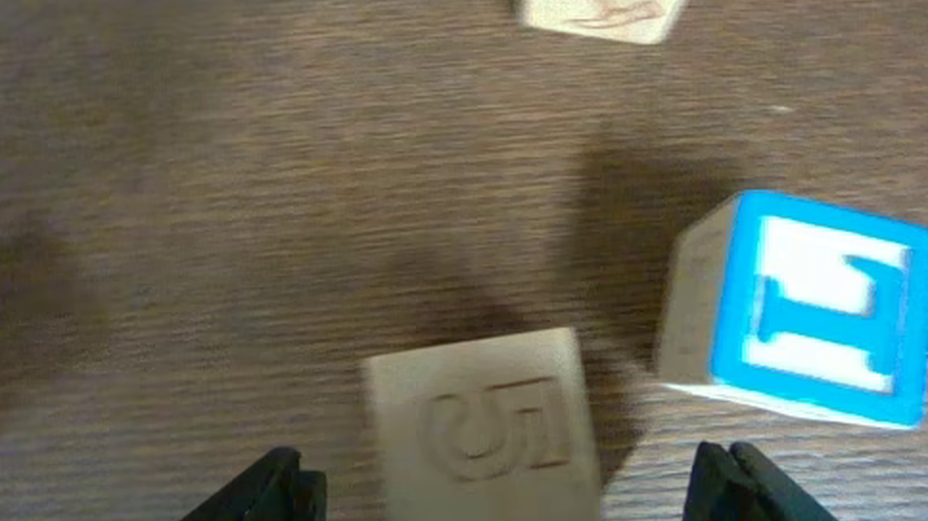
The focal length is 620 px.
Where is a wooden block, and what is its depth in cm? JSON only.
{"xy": [480, 403], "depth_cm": 9.0}
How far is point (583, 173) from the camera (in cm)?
12.8
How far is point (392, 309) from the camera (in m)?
0.123
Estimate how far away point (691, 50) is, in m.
0.134
